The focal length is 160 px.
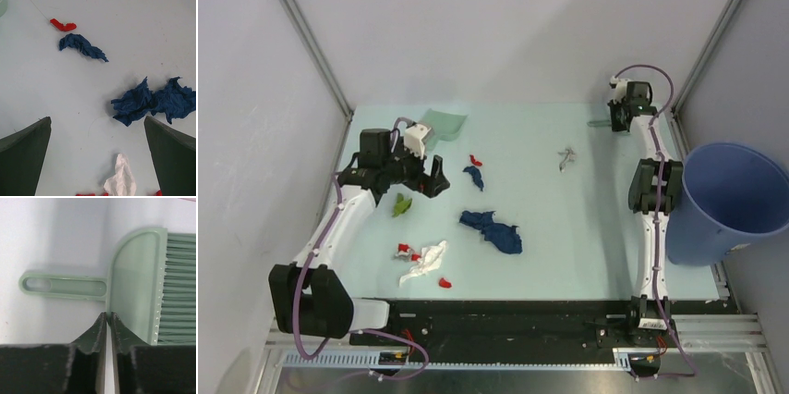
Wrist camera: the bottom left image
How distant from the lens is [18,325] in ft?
0.526

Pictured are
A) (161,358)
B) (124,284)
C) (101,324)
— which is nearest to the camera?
(161,358)

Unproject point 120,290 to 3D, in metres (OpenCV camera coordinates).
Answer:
(0.022, -0.005, 0.153)

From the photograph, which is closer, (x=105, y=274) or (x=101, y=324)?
(x=101, y=324)

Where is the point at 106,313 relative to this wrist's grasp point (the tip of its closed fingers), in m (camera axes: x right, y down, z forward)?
(-0.001, -0.001, 0.004)

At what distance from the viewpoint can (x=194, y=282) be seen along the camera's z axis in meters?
0.155

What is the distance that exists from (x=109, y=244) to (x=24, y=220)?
8.3cm

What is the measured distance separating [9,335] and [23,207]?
12.2 cm

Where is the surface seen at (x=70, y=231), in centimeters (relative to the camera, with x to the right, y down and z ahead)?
(-2.6, -6.2, 15.6)

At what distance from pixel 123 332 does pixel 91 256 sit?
9.0 cm

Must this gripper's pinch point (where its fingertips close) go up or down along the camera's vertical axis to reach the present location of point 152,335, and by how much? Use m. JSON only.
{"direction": "down", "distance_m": 0.022}

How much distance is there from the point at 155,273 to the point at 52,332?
116 millimetres

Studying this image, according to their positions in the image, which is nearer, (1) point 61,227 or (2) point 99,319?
(2) point 99,319

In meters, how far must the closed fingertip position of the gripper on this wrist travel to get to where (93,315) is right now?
0.017

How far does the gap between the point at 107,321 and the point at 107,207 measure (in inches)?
4.34

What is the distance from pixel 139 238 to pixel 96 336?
10.8 cm

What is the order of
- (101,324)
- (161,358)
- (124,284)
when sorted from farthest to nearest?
(124,284) → (101,324) → (161,358)

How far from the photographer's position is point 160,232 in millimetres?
147

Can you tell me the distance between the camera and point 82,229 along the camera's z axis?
6.14 inches

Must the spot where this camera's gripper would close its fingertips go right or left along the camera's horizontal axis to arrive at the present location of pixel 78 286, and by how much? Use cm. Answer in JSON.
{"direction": "left", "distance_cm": 2.8}

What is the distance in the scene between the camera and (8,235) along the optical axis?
15.5 centimetres

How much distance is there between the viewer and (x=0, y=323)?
0.160 metres

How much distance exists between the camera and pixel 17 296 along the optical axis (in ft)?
0.520

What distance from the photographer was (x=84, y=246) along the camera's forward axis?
157 millimetres

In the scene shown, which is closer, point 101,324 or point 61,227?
point 101,324

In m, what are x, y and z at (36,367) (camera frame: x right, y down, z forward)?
(-0.012, 0.014, 0.032)

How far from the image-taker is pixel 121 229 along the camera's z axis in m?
0.156
